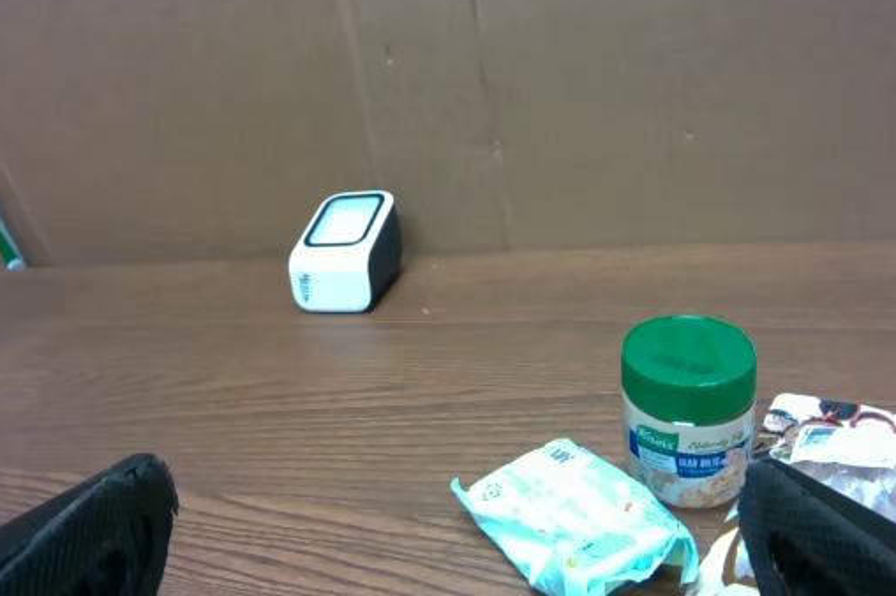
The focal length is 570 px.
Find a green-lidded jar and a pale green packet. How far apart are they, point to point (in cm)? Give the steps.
Green-lidded jar: pixel (688, 408), depth ≈ 27.3 cm
Pale green packet: pixel (575, 517), depth ≈ 27.9 cm
Difference in the image plane ≈ 7.6 cm
Depth difference = 27.9 − 27.3 = 0.6 cm
Distance = √(difference in the image plane² + depth difference²) = √(7.6² + 0.6²) = 7.6 cm
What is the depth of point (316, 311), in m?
0.585
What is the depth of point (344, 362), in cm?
49.0
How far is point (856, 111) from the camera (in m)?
0.504
